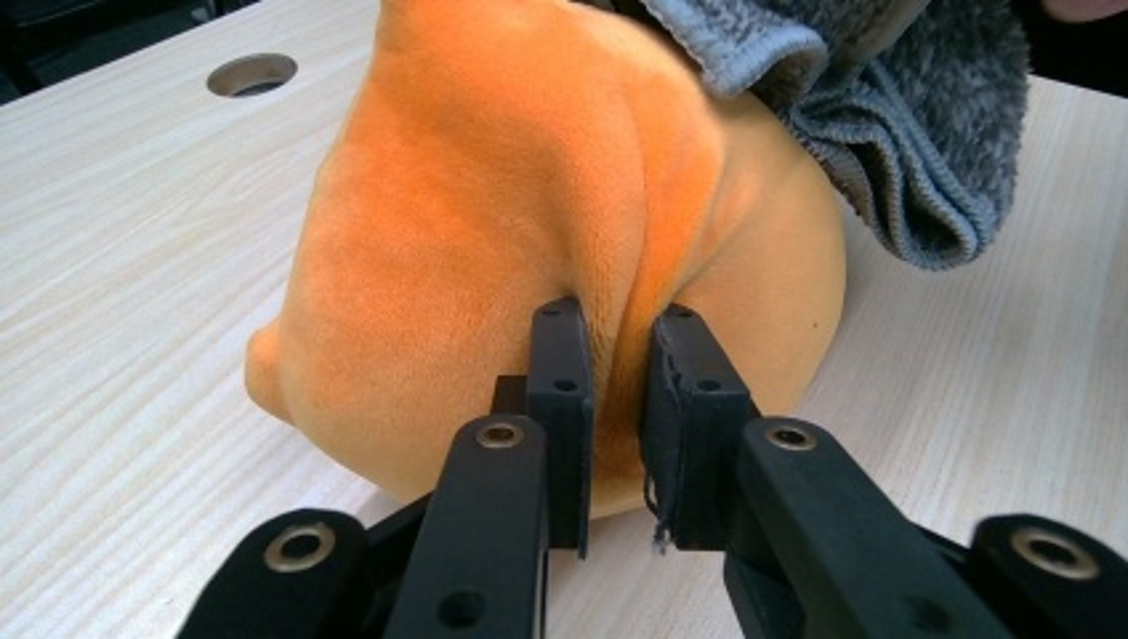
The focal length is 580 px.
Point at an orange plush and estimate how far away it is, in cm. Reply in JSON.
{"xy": [541, 171], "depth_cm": 9.2}
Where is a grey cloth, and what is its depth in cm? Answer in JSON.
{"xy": [889, 75], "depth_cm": 14.8}
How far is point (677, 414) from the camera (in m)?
0.08
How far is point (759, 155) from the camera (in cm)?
10.4
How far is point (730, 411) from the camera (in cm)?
7.8
